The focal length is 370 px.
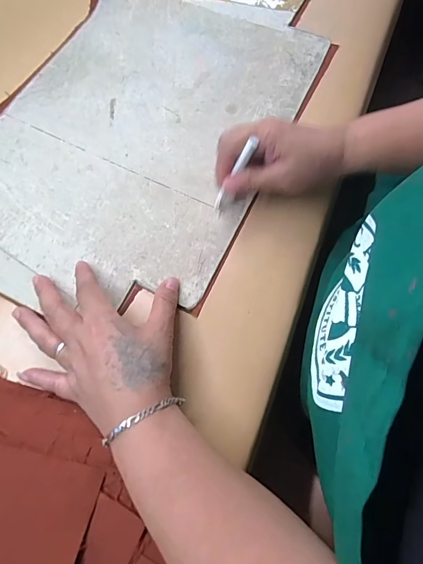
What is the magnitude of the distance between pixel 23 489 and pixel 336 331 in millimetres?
231

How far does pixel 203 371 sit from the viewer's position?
300mm

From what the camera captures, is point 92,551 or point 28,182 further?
point 28,182

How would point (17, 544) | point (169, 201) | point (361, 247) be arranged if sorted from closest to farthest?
1. point (361, 247)
2. point (17, 544)
3. point (169, 201)

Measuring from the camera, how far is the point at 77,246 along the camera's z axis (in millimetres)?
336

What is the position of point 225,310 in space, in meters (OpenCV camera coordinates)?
(0.012, 0.022, 0.316)

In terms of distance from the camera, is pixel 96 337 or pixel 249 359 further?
pixel 249 359

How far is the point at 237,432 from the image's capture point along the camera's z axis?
0.279m

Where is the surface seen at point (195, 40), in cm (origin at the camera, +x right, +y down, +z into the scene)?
(-1.9, -27.8, 39.2)

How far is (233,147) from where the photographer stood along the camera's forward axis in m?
0.290

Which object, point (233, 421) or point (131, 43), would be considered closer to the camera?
point (233, 421)

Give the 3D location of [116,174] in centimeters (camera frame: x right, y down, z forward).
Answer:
(-9.2, -10.5, 35.3)

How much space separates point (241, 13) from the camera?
0.403 m

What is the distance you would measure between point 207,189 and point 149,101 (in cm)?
12.5

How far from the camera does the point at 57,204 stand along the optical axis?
34.5cm

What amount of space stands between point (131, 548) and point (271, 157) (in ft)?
0.954

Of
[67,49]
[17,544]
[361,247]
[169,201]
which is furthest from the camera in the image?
[67,49]

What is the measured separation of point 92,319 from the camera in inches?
11.15

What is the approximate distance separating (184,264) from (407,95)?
65.2 cm

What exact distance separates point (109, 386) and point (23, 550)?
107 millimetres

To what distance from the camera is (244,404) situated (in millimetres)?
290

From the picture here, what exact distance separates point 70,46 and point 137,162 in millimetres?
174

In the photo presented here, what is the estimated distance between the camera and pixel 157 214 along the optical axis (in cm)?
34.2
